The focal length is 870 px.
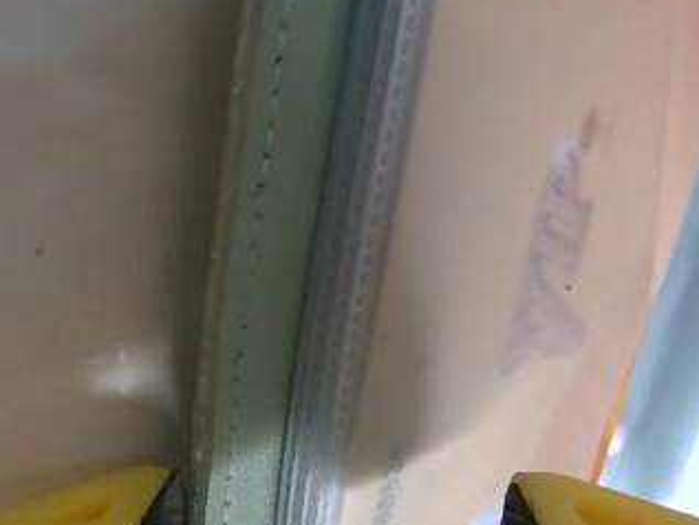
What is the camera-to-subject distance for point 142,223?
0.277 feet

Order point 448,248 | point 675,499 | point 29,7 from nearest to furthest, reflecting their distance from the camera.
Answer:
point 29,7, point 448,248, point 675,499

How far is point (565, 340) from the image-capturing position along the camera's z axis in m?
0.109

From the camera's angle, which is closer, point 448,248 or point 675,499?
point 448,248

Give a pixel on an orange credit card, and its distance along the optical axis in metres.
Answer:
(530, 254), 0.097 metres

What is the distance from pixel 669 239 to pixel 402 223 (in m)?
0.048

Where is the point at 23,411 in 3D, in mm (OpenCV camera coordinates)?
(-32, 15, 86)

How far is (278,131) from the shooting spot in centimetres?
8.0

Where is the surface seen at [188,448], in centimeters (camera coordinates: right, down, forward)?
(-1.8, 2.1, 10.1)

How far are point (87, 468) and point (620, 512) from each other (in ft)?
0.178

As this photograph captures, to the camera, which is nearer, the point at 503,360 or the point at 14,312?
the point at 14,312

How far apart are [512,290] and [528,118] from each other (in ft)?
0.067

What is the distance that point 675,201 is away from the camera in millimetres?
113

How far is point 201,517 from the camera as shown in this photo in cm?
9.4

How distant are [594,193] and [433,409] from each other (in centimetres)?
3.1

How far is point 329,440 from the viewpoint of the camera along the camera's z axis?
9.3cm

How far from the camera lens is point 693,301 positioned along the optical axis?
5.13 inches

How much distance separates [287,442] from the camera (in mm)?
95

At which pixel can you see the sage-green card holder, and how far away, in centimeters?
[248,210], 8.2 centimeters
